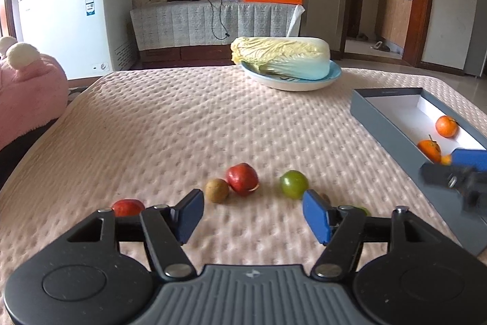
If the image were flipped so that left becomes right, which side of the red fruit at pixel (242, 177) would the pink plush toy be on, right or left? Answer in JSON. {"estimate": "right"}
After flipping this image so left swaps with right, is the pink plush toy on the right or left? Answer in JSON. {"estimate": "right"}
